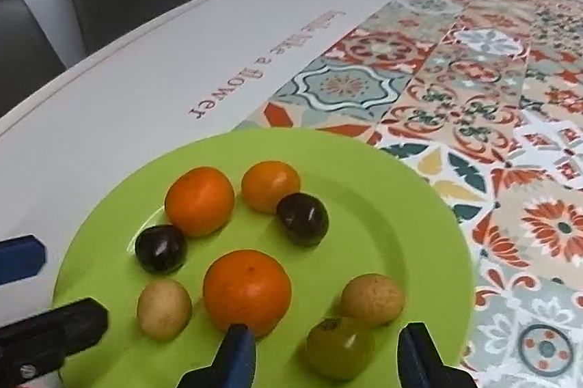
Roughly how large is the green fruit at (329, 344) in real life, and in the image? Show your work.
Physical size ≈ 2.8 cm
Endpoints: (308, 334), (368, 363)
Size in the image = √((368 - 308)² + (363 - 334)²) = 67 px
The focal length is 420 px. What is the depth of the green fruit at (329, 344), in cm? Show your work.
Distance from the camera = focal length × physical size / size in the image = 420 × 2.8 / 67 = 17.6 cm
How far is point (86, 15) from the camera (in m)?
0.76
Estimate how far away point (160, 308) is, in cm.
17.7
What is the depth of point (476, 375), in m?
0.18
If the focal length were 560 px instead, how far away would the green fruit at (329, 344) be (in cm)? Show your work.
Distance from the camera = focal length × physical size / size in the image = 560 × 2.8 / 67 = 23.4 cm
